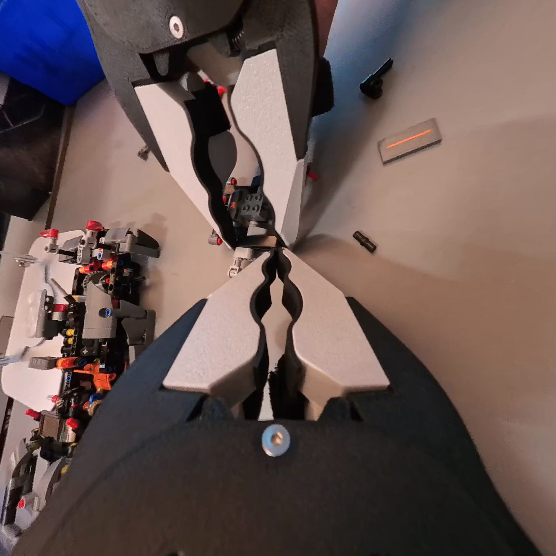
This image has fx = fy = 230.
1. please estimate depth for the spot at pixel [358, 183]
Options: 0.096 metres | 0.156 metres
0.156 metres
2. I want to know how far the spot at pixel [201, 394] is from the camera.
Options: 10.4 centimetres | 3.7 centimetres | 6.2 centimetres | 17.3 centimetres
6.2 centimetres
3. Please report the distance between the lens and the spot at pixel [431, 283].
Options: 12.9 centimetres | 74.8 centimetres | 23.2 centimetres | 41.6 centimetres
12.9 centimetres
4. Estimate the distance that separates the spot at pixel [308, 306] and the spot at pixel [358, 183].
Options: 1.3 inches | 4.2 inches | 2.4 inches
4.2 inches
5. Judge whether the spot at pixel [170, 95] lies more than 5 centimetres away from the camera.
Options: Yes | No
Yes
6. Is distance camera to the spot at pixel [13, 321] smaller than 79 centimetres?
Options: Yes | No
Yes
